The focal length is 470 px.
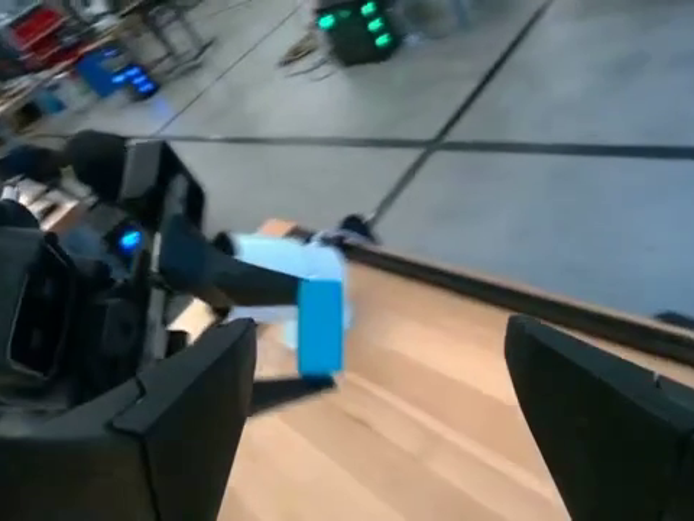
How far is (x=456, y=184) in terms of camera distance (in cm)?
210.7

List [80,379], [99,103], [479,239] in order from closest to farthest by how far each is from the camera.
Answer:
[80,379], [479,239], [99,103]

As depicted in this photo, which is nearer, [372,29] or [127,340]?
[127,340]

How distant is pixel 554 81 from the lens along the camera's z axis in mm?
2282

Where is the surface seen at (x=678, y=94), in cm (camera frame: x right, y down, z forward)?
(130.3, -65.0, 183.4)

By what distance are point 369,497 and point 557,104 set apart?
84.89 inches

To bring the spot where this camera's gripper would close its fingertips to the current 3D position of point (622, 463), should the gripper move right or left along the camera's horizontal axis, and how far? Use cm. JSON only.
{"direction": "right", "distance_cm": 3.1}

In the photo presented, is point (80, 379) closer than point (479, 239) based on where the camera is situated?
Yes

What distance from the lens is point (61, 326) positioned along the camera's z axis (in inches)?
7.34

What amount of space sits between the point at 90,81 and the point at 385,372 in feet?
19.47

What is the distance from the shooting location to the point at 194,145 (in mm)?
4190

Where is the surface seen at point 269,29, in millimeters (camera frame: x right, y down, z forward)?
(-869, -2587, 5214)

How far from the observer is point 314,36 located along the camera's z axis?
14.766ft

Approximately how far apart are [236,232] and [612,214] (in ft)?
6.36

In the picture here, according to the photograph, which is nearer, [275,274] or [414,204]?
[275,274]

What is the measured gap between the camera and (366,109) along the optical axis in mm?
3050

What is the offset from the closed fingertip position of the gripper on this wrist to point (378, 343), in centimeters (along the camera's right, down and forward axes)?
(2.9, 8.6, 47.8)

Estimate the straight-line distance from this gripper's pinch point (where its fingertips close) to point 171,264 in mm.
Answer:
121

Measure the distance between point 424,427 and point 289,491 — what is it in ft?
0.53

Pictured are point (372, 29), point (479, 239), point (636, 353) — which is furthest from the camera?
point (372, 29)

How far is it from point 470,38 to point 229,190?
74.17 inches

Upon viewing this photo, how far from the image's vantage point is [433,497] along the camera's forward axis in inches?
17.10

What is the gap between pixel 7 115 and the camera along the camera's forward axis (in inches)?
187.25

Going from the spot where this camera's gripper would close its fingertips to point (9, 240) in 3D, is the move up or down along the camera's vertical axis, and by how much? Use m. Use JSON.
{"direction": "up", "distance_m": 0.024}

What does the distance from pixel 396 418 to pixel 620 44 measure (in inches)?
96.63

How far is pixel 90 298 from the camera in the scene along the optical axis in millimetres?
197

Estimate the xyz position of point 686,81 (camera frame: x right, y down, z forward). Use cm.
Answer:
(135.1, -71.2, 186.2)
